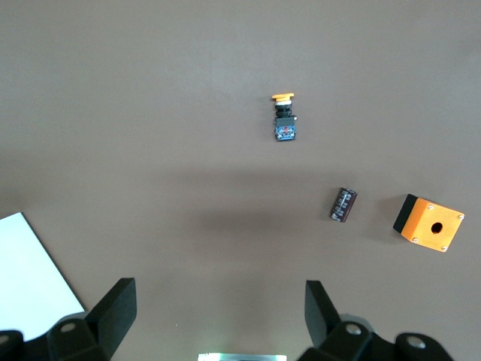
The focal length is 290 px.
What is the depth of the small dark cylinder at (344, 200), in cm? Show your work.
Actual size ≈ 6.2 cm
Endpoints: (336, 220), (349, 190)
Apparent size = √((349 - 336)² + (220 - 190)²) = 33 px
Distance from the camera = focal length × actual size / apparent size = 290 × 6.2 / 33 = 54.5 cm
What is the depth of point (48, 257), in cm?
58.7
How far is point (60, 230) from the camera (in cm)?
58.2
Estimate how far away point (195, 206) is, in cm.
56.9
